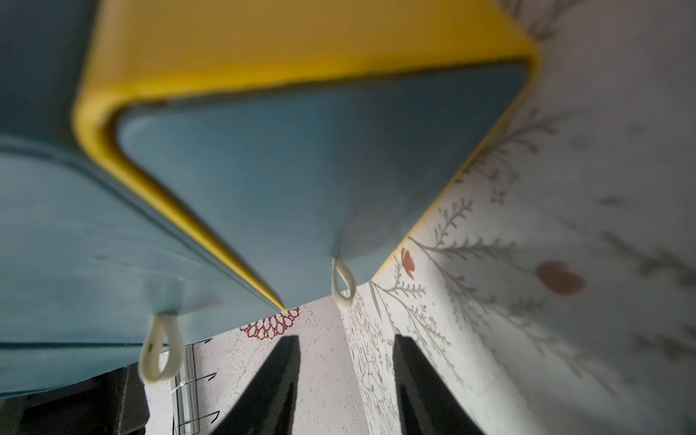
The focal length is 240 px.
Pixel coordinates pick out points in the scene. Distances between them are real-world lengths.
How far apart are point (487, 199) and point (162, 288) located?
101mm

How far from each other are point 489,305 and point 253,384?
0.076 metres

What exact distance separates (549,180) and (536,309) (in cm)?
3.3

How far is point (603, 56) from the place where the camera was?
0.041 metres

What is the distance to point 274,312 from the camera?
0.173 m

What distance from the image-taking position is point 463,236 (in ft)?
0.282

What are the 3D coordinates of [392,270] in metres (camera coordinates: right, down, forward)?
(0.031, 0.036, 0.162)

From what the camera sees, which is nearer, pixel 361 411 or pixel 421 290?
pixel 421 290

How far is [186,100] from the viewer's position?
30 mm

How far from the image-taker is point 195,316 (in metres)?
0.115

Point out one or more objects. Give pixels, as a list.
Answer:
- yellow surround [286, 49]

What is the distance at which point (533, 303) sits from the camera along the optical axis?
0.212ft

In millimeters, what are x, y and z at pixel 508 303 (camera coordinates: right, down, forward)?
(49, 25, 73)

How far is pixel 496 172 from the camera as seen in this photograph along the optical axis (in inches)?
2.62

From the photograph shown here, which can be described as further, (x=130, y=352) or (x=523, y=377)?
(x=130, y=352)

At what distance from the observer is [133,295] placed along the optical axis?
0.239 ft
